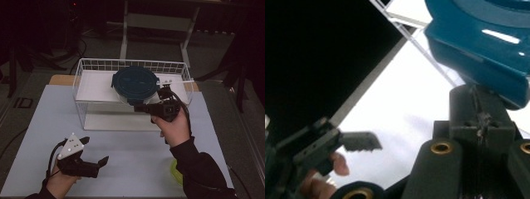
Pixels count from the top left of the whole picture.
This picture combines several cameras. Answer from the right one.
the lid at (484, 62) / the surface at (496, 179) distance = 4 cm.
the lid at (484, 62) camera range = 8 cm.
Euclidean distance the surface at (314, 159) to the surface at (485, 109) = 23 cm.
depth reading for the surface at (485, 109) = 8 cm.
